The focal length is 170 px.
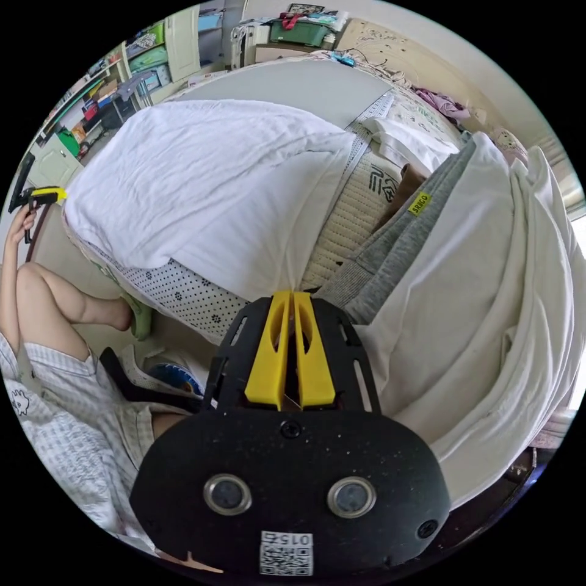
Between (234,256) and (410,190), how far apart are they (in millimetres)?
356

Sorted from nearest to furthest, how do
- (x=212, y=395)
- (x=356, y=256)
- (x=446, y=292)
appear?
(x=212, y=395)
(x=446, y=292)
(x=356, y=256)

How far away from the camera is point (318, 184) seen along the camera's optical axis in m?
0.256

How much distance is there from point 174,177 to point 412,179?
462mm

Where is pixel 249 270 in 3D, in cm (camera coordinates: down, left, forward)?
(-3.5, 5.9, 22.5)

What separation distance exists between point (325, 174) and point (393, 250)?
0.213m

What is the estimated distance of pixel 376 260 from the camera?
180 millimetres

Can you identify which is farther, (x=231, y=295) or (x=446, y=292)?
(x=231, y=295)

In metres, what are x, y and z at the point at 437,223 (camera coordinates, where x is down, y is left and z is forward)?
(-0.063, -0.126, 0.109)

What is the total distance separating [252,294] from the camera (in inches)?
8.82

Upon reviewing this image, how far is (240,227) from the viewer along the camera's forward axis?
0.227 metres

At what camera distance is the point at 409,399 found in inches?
3.91

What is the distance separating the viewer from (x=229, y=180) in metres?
0.229

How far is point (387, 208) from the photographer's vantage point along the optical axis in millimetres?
280

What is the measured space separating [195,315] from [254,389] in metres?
0.204

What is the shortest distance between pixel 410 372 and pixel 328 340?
3.27 inches

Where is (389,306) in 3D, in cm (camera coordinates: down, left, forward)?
(0.8, -7.5, 12.0)

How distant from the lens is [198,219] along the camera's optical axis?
0.217 metres

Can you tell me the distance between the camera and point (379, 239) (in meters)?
0.187

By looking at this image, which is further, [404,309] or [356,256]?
[356,256]

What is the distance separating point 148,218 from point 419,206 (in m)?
0.372

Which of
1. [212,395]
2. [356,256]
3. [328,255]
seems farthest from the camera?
[328,255]

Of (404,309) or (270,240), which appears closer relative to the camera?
(404,309)
